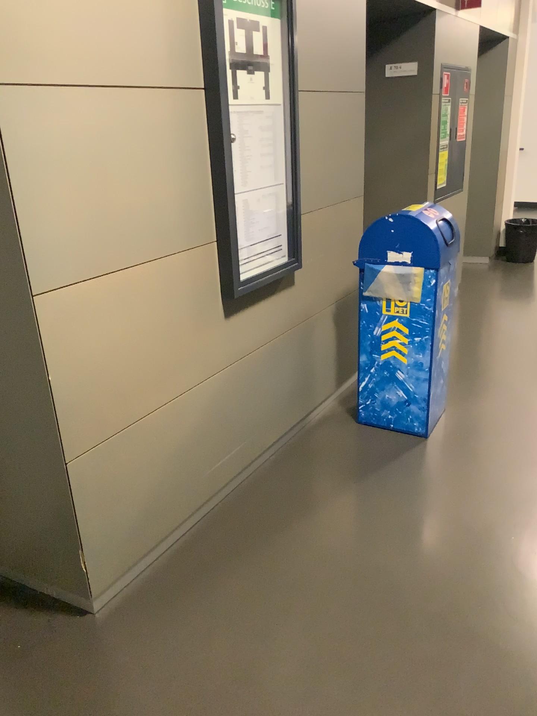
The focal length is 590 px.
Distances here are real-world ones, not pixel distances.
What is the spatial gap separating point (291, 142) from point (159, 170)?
86 cm

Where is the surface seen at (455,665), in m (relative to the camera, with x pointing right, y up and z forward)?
(0.54, -0.91, 1.71)

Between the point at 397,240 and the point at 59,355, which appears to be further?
the point at 397,240

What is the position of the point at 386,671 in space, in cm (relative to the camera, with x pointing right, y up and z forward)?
(34, -92, 170)

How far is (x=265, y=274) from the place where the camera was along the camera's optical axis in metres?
2.48

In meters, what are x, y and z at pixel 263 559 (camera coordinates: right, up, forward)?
(-0.02, -0.76, 2.16)

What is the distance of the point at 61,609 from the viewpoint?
1.97 meters

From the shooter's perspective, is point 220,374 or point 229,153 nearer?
point 229,153

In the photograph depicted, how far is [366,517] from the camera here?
7.73ft

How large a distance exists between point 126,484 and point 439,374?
5.53 ft

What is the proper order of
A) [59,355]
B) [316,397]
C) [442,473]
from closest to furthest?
[59,355] → [442,473] → [316,397]

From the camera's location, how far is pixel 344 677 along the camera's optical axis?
1.69 metres

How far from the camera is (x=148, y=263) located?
1.91m

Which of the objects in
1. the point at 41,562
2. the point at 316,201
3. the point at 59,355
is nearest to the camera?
the point at 59,355

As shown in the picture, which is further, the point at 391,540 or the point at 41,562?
the point at 391,540

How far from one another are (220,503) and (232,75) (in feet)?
5.44

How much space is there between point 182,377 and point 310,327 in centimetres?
97

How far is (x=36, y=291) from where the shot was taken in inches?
61.7

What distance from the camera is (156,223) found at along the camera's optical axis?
6.27 ft

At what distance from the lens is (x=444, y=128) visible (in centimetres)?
441

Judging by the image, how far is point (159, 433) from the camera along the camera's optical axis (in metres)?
2.09

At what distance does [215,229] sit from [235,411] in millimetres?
776

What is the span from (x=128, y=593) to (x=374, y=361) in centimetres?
153
